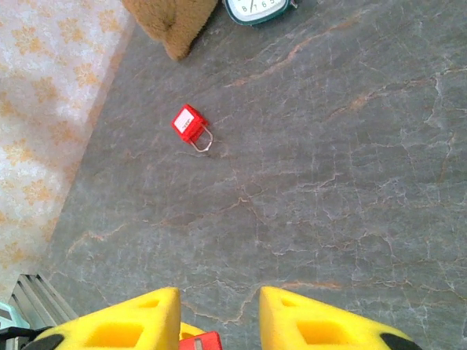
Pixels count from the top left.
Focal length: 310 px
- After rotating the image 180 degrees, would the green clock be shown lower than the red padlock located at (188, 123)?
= yes
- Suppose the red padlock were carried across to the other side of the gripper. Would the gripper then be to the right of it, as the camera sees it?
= no
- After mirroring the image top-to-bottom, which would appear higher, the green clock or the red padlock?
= the red padlock
